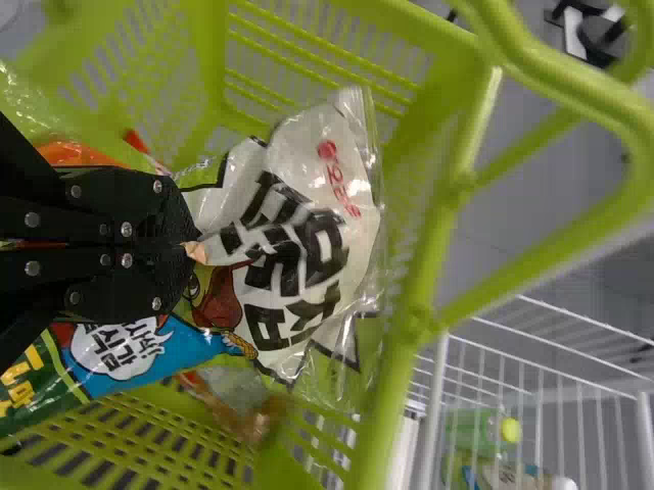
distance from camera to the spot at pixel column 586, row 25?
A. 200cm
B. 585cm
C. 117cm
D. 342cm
A.
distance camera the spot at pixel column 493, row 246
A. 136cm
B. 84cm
A.
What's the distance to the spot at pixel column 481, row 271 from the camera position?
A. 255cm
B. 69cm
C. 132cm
C.
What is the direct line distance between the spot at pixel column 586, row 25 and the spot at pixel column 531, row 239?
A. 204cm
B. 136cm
B.
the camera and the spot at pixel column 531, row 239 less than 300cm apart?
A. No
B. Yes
B.
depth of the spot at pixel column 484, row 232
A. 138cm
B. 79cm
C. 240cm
A.
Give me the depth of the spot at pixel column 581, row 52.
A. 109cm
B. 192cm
B.
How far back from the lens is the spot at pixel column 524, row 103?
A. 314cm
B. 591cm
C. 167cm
C.
